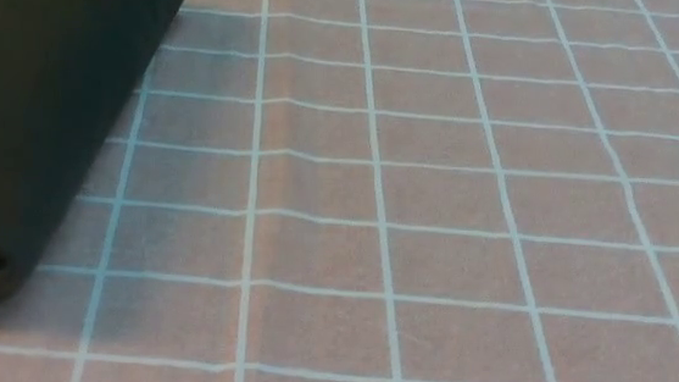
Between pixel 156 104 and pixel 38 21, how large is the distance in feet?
0.190

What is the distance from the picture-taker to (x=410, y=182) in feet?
1.396

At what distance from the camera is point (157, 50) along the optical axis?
0.492 meters

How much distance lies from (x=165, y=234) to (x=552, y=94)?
0.201 m

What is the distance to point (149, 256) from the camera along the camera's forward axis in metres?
0.371

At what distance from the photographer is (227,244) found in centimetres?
38.3

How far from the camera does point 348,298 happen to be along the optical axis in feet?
1.204

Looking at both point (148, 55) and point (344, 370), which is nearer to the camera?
point (344, 370)

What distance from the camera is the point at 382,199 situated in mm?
416

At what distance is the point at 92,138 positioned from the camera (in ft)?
1.337

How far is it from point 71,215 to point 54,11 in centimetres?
10.9

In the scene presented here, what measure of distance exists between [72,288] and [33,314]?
0.017 meters

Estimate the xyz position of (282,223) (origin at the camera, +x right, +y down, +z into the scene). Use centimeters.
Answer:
(-2.1, 1.2, 39.6)

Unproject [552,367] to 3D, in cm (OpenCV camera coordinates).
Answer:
(6.7, 5.6, 35.2)

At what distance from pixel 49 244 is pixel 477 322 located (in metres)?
0.146

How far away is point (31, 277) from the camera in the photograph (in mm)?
354

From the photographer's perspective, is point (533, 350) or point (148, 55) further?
point (148, 55)

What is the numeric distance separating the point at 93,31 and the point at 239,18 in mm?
97

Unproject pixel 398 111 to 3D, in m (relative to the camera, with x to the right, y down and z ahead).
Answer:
(0.025, -0.033, 0.468)

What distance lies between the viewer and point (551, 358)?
13.98 inches
